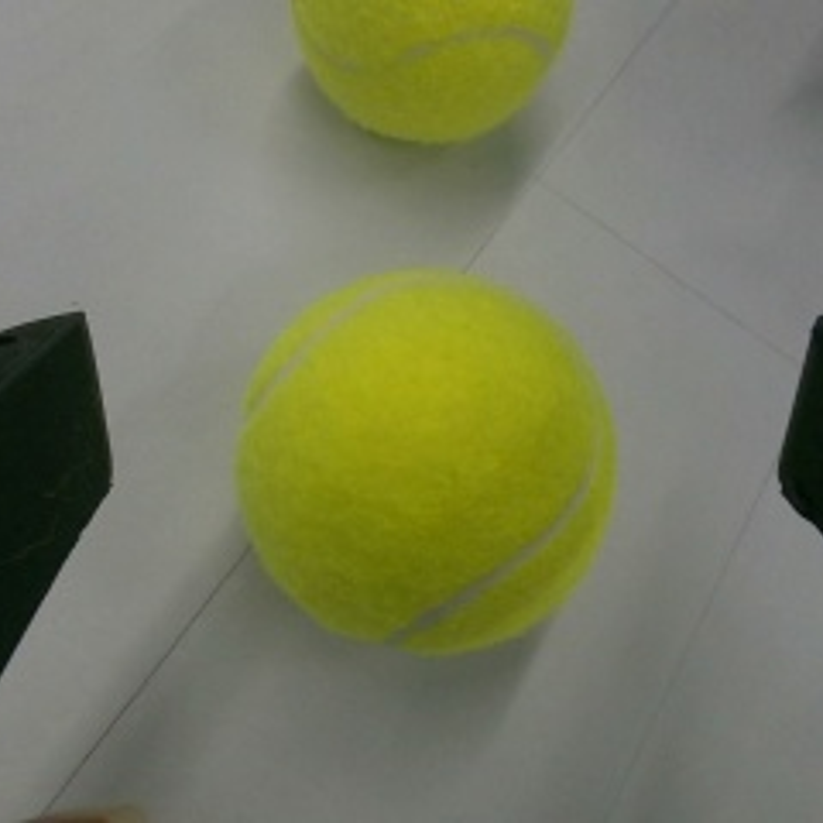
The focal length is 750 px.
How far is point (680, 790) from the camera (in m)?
0.16
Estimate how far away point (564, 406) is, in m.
0.11
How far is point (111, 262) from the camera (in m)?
0.17
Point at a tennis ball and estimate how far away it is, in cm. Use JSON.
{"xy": [426, 461], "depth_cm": 10.4}
